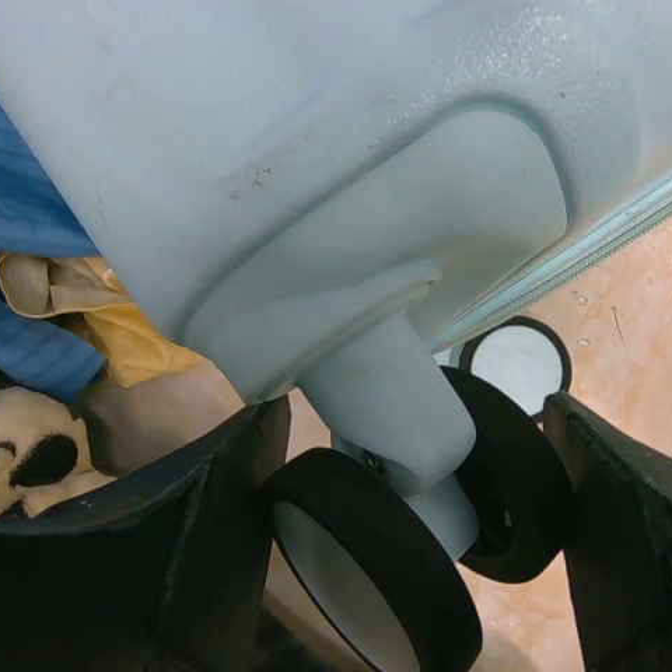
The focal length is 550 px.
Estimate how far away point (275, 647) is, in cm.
26.6
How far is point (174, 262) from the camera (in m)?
0.086
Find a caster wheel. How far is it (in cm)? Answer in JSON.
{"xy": [513, 476], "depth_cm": 11.0}
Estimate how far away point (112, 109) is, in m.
0.083
